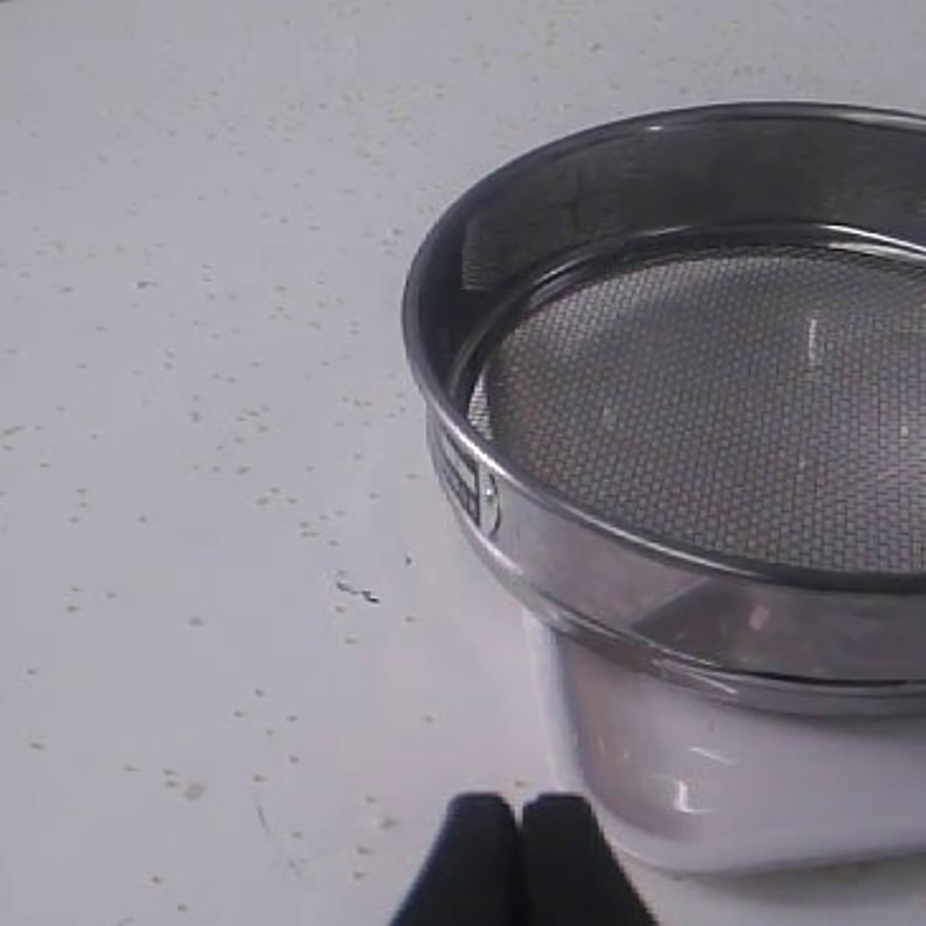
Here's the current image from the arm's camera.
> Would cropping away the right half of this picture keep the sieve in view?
No
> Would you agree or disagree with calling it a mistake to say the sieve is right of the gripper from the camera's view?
Disagree
